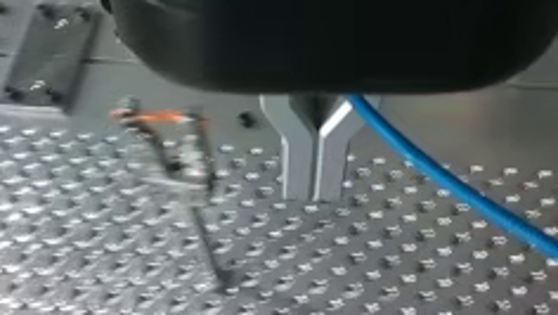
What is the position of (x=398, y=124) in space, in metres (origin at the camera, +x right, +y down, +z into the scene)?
(0.079, -0.022, 0.478)

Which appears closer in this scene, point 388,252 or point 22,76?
point 388,252

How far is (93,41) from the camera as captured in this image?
21.07 inches

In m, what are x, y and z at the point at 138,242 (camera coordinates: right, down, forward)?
(-0.087, 0.053, 0.442)

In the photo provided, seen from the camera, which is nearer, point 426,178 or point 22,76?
point 426,178

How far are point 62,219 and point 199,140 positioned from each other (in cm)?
19.2

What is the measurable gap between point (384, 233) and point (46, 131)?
0.241 metres

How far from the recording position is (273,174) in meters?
0.461

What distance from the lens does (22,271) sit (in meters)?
0.437

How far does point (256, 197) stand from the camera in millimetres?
453

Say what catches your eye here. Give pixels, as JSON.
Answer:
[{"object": "thin blue cable", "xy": [516, 228]}]

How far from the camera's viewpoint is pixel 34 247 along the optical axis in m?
0.445

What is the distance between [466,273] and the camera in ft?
1.373

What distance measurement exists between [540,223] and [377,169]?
101 mm

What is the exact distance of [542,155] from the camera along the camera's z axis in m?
0.456

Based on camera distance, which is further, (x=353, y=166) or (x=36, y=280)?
(x=353, y=166)

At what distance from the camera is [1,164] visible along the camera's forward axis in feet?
1.578

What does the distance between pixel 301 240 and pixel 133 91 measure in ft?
0.550
